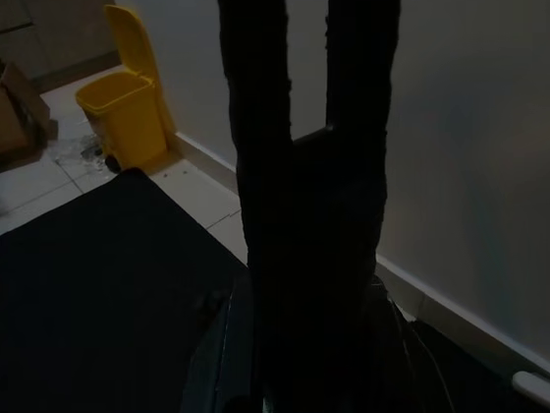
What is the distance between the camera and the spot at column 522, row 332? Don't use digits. Sixty-two centimetres.
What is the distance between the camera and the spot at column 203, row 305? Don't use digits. Eighty centimetres.
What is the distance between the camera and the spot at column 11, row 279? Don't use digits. Ninety-four centimetres.
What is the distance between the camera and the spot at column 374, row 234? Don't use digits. Seven centimetres.
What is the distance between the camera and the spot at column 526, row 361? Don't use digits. Sixty-three centimetres.
